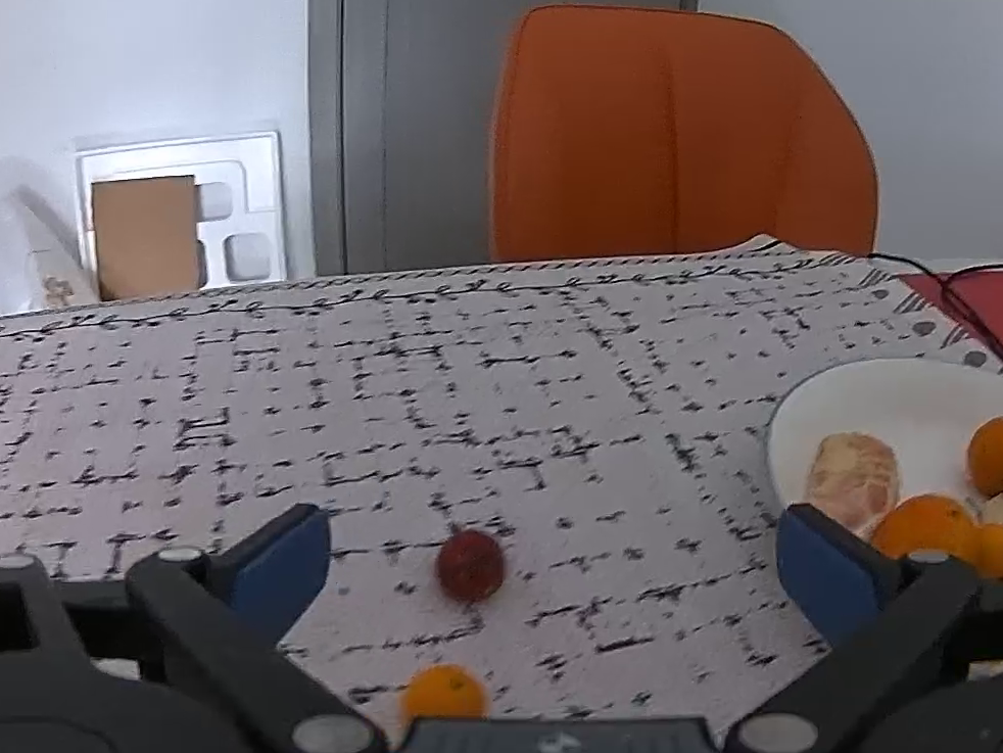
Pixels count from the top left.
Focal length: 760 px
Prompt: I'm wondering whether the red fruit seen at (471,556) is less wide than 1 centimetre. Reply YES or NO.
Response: NO

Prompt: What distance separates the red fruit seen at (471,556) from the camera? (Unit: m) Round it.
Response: 0.25 metres

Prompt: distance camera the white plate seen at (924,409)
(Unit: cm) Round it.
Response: 34 centimetres

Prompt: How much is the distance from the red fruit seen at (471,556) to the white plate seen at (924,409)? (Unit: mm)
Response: 232 millimetres

